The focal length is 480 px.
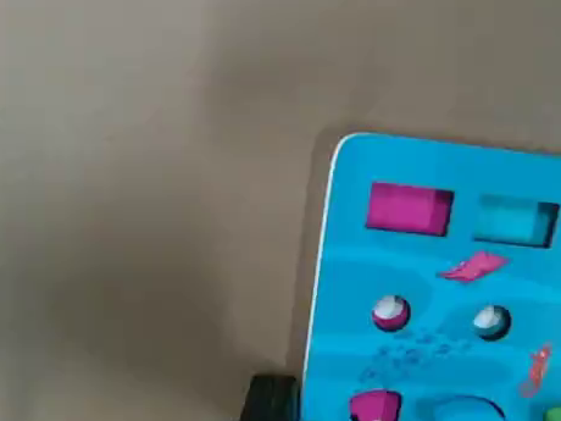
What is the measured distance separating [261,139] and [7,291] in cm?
9.2

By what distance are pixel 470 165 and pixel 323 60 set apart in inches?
2.02

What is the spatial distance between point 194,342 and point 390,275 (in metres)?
0.066

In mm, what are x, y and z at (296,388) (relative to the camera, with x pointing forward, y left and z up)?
(140, -5, -54)

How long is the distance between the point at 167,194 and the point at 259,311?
0.046 m

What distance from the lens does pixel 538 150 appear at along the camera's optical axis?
0.141 meters

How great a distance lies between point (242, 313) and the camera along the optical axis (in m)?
0.149

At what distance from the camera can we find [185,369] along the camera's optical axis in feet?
0.499

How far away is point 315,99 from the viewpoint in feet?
0.456

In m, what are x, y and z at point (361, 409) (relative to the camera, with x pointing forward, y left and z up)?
(0.147, -0.026, -0.064)

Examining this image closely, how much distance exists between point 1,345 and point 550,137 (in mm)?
183

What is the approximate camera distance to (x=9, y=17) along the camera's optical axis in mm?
136

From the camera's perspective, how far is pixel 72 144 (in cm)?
14.1

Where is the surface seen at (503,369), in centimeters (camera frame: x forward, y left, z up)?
(14.5, -7.2, -5.1)

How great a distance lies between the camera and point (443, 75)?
0.451ft

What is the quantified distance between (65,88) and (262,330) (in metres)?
0.092

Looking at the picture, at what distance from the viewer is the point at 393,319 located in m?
0.144

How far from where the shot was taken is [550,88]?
0.452 feet
